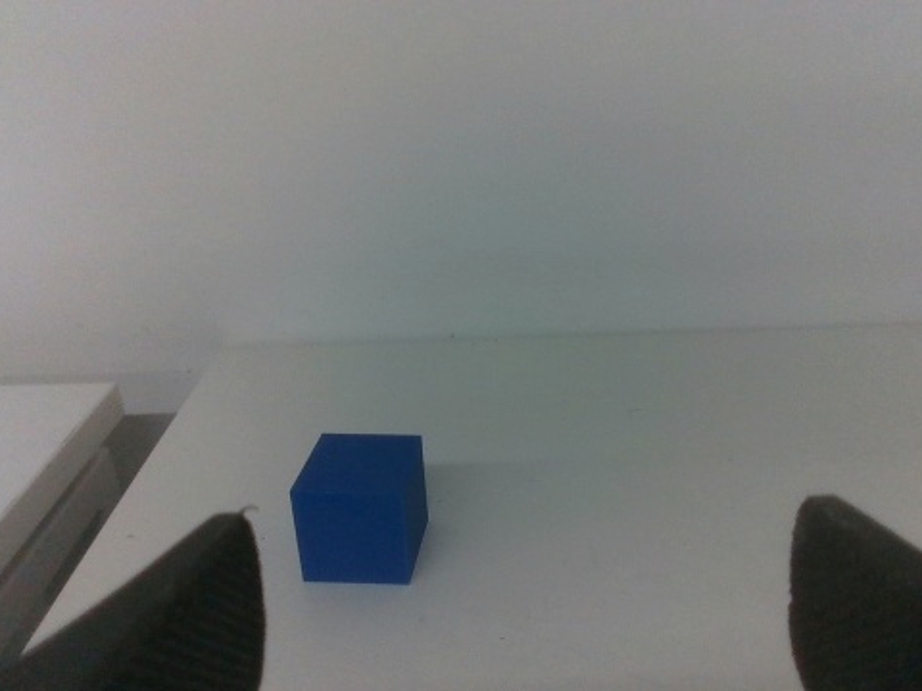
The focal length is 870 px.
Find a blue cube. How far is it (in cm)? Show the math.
Location: (358, 488)
Edges: (359, 434), (359, 582)
Apparent span = 582 - 434 = 148 px
Actual span ≈ 6.9 cm
Distance = focal length * actual span / apparent span = 870 * 6.9 / 148 = 40.6 cm
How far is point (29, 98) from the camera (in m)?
0.57
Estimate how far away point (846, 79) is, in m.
0.56
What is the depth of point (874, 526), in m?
0.11
